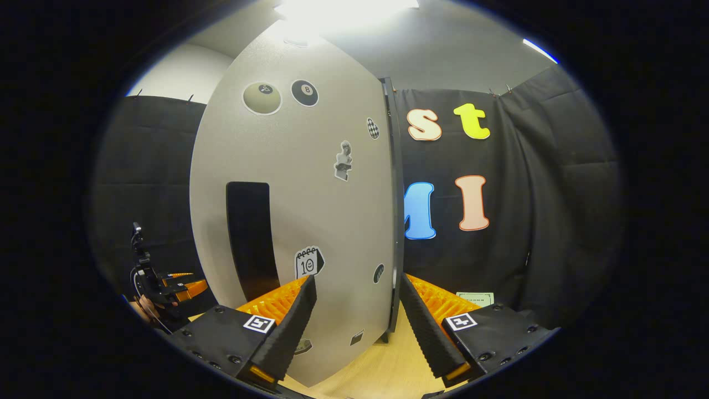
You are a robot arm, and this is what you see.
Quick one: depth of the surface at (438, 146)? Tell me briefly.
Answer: The camera is 75.9 centimeters from the surface at (438, 146).
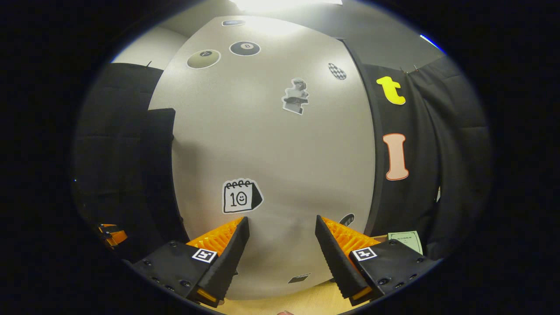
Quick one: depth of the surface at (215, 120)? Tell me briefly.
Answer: The camera is 13.3 centimeters from the surface at (215, 120).
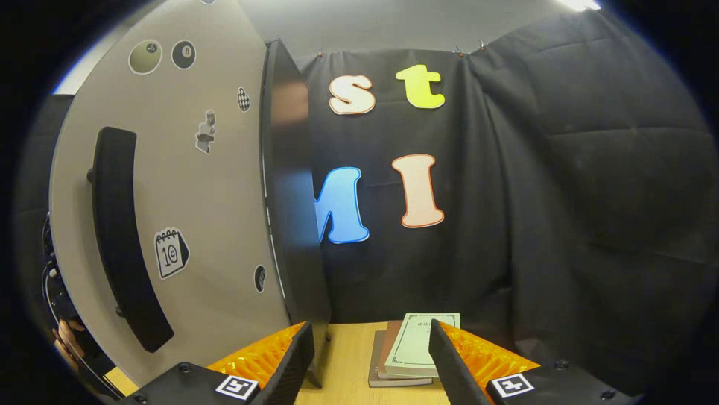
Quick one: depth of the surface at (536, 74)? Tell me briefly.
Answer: The camera is 52.5 centimeters from the surface at (536, 74).
